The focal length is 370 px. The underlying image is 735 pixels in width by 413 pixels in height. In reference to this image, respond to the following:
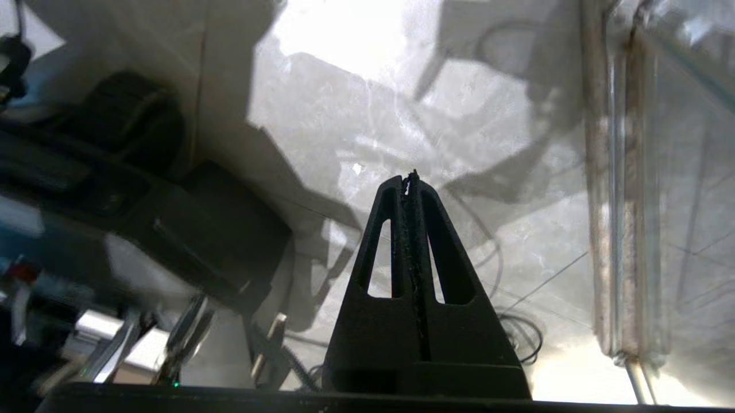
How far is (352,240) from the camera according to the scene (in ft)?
1.890

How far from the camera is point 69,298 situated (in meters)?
0.381

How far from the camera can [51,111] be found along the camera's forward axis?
37.5cm

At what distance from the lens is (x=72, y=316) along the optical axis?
39.4cm

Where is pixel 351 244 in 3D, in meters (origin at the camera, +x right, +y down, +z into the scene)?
(-0.028, 0.058, 0.581)

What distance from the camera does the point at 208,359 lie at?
0.384 m

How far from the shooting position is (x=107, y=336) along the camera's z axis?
40.1 cm

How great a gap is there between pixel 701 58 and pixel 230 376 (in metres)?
0.562

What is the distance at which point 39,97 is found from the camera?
0.475 meters

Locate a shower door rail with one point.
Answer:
[611,201]

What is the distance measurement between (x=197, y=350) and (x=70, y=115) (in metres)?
0.264

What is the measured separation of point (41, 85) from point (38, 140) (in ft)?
0.657

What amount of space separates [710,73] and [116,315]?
2.022ft

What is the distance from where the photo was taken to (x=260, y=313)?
0.443 meters

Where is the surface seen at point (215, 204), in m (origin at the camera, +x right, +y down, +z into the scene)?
(-0.195, -0.004, 0.470)
